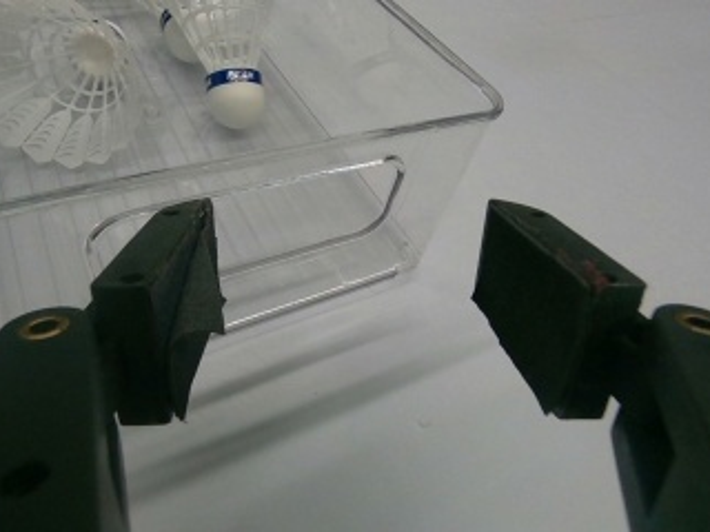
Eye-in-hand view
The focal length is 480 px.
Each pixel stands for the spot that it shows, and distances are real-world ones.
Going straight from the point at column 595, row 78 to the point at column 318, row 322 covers 11.9 inches.
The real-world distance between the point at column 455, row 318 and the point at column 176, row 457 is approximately 4.4 inches.
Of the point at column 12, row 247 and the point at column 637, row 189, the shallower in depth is the point at column 12, row 247.
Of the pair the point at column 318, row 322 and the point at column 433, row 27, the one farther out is the point at column 433, row 27.
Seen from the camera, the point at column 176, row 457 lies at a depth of 5.4 inches.
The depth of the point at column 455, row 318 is 7.5 inches.
